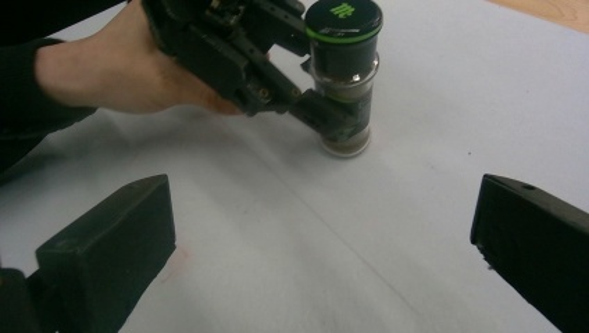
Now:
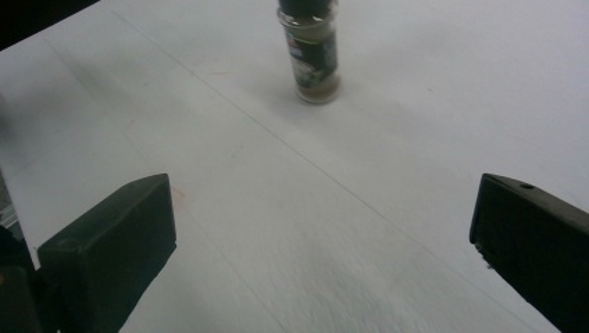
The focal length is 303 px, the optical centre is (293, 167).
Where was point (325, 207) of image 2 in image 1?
[349, 289]
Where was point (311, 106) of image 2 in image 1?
[337, 160]
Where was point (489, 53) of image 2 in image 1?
[536, 114]
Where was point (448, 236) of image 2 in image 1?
out of view
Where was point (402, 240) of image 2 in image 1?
out of view
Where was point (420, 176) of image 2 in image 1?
[458, 262]
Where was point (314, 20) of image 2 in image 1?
[353, 80]
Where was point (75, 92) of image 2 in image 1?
hidden
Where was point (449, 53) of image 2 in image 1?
[490, 110]
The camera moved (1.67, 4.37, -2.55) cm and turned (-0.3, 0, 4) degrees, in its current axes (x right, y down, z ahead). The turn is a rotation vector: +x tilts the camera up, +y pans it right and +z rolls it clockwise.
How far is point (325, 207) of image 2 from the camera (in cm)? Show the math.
Match in image 1: (349, 289)
Lens distortion: small
Corrected for the turn = (349, 289) rotated by (0.3, 0, -4) degrees = (357, 283)
Shift in y = 283 - 207 = 76 px
Pixels from centre = 283 - 167 = 116 px
Depth = (focal length · move down - pixels from centre · move ahead) / shift = (303 · 4.37 - 116 · (-2.55)) / 76 = (1324.11 - (-295.8)) / 76 = 1619.91 / 76 = 21.3 cm
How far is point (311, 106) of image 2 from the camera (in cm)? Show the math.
Match in image 1: (337, 160)
Lens distortion: small
Corrected for the turn = (337, 160) rotated by (0.3, 0, -4) degrees = (336, 155)
Shift in y = 155 - 106 = 49 px
Pixels from centre = 155 - 167 = -12 px
Depth = (focal length · move down - pixels from centre · move ahead) / shift = (303 · 4.37 - (-12) · (-2.55)) / 49 = (1324.11 - 30.6) / 49 = 1293.51 / 49 = 26.4 cm
